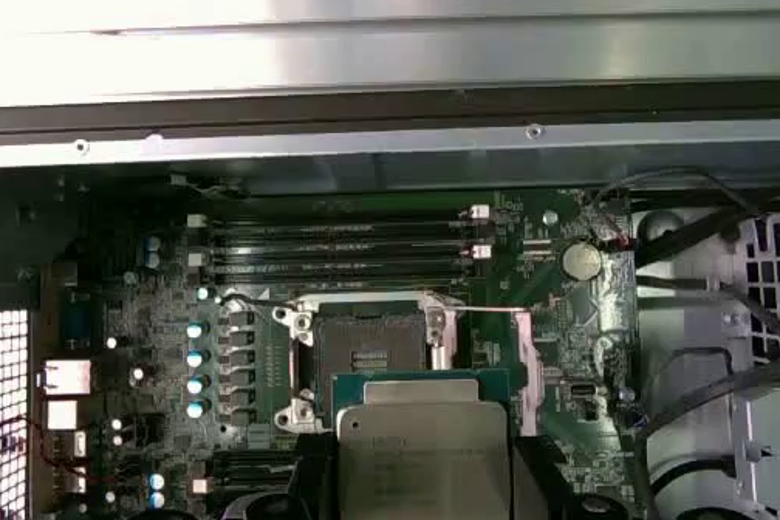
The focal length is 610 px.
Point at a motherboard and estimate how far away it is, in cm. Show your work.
Position in the image: (217, 313)
Edge pixels: (85, 360), (637, 350)
Size in pixels = sqrt((637 - 85)**2 + (360 - 350)**2) = 552 px
Real size ~ 28.5 cm
Distance = focal length * real size / size in pixels = 610 * 28.5 / 552 = 31.5 cm
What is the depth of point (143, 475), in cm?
32.1
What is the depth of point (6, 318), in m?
0.279
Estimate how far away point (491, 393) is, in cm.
16.3
